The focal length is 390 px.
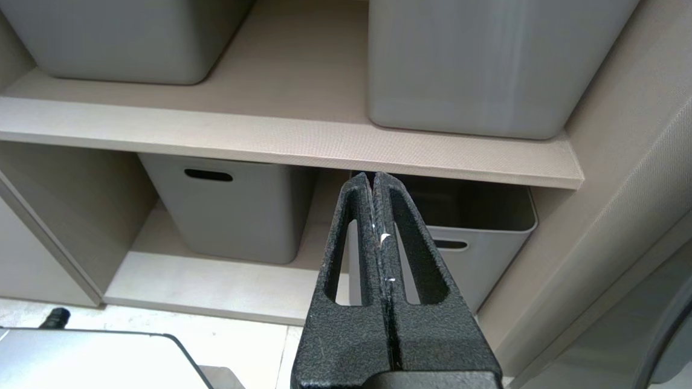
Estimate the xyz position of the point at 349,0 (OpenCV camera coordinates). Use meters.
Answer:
(0.006, -0.337, 0.687)

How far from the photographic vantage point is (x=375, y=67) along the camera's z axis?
0.40 m

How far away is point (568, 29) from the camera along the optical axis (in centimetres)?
33.9

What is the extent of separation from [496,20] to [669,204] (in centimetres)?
22.7

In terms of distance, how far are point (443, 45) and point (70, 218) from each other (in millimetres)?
597

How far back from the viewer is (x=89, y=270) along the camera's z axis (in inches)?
26.06

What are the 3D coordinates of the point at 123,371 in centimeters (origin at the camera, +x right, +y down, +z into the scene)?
(-26.4, 21.0, 45.6)

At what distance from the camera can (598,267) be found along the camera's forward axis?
43.9 centimetres

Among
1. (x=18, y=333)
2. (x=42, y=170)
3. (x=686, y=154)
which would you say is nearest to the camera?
(x=686, y=154)

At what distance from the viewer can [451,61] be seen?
374 mm

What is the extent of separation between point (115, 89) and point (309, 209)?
0.46 m

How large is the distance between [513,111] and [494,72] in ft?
0.18

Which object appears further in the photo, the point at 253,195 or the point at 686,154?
the point at 253,195

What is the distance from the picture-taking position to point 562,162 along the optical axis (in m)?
0.42

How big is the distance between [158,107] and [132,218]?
383 mm

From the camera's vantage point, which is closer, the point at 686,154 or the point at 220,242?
the point at 686,154

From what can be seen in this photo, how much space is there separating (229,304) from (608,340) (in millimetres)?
600

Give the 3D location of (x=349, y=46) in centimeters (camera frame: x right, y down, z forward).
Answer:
(0.4, -21.7, 57.9)

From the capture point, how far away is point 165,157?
1.840 feet

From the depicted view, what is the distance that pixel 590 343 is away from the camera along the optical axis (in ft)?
1.69

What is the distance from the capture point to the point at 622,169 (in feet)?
1.18

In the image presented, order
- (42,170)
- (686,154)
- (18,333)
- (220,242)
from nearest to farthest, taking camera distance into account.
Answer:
(686,154) → (18,333) → (42,170) → (220,242)

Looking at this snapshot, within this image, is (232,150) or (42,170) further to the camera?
(42,170)
